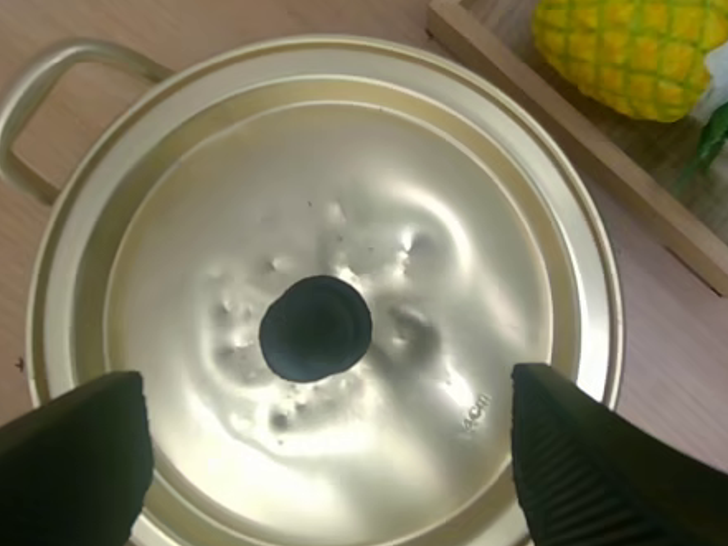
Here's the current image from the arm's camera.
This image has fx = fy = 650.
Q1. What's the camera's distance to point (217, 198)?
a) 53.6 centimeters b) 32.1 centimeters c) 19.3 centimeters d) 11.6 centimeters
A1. c

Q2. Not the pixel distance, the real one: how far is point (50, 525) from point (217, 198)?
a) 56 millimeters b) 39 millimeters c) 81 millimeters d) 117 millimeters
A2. d

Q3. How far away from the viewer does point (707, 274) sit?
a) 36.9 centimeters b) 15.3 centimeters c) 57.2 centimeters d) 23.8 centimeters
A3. d

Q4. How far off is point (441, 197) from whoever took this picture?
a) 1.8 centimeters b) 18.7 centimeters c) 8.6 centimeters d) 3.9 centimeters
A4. b

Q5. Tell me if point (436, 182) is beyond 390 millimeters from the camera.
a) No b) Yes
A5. a

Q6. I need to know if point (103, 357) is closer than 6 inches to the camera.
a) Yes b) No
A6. b

